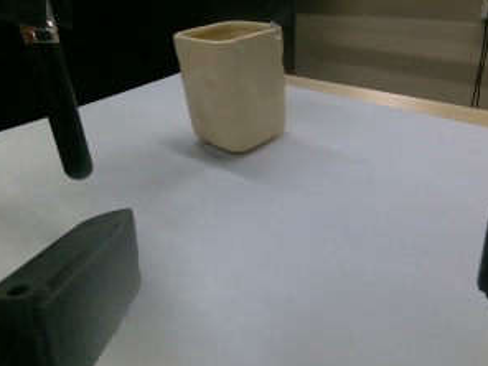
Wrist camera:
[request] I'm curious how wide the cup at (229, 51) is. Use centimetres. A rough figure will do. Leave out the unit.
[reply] 10
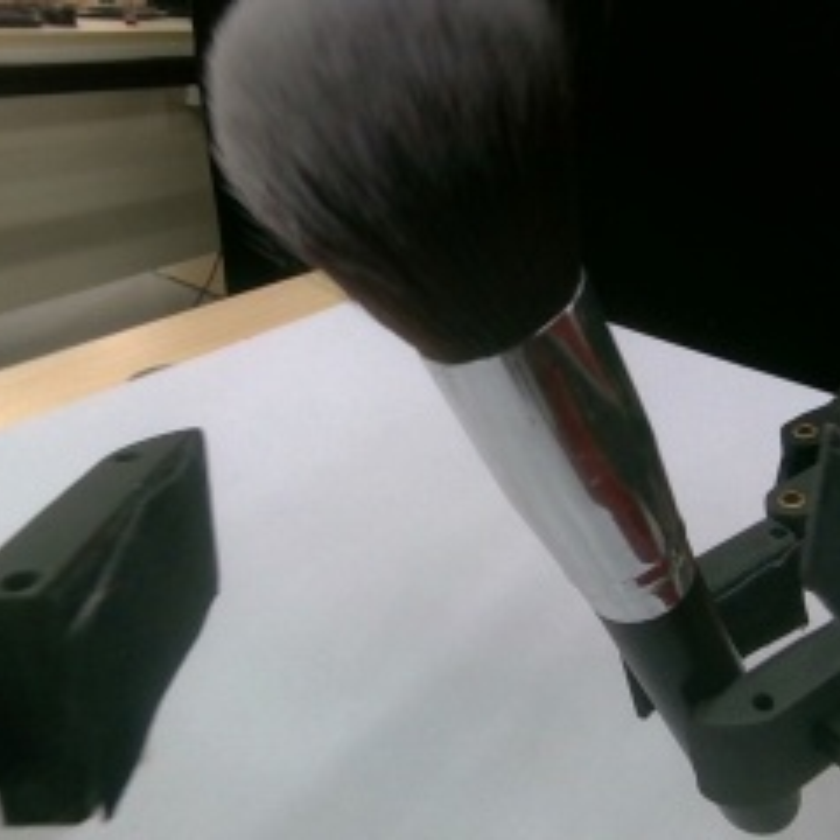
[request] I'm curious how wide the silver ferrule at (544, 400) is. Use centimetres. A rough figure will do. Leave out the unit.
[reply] 2
